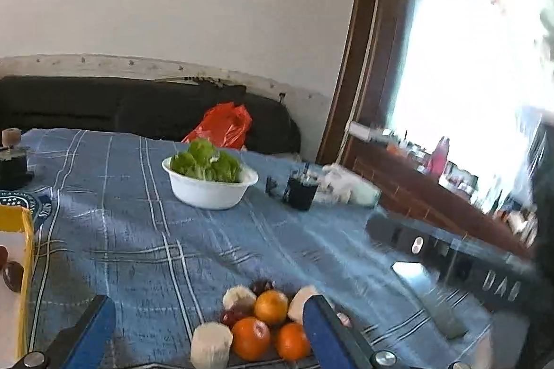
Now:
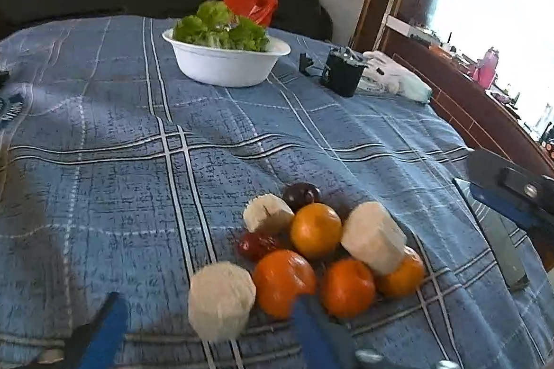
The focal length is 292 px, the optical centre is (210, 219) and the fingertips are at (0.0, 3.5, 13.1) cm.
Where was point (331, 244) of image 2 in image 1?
[282, 315]
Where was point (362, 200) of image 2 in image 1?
[306, 288]
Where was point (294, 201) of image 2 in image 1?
[256, 290]
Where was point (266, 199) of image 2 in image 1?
[238, 289]
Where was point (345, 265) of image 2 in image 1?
[290, 327]
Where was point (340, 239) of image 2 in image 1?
[287, 312]
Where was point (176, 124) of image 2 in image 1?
[175, 238]
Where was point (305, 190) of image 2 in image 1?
[264, 283]
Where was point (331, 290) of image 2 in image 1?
[281, 343]
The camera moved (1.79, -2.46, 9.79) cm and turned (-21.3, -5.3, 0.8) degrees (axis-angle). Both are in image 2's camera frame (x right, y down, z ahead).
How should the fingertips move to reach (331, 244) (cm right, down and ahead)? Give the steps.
In image 1: (282, 315)
Lens distortion: too large to triangulate
Depth: about 16.4 cm
Right of the camera: about 7.3 cm
Down from the camera: about 1.5 cm
Offset = (right, down, depth) - fingertips = (7.3, 1.5, 16.4) - (0.0, 3.5, 13.1) = (7.3, -2.0, 3.3) cm
Would the fingertips close on that exact spot? no
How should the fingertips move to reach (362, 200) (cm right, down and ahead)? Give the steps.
In image 1: (306, 288)
Lens distortion: too large to triangulate
Depth: about 20.3 cm
Right of the camera: about 11.7 cm
Down from the camera: about -1.5 cm
Offset = (right, down, depth) - fingertips = (11.7, -1.5, 20.3) - (0.0, 3.5, 13.1) = (11.7, -5.0, 7.2) cm
Would the fingertips close on that exact spot? no
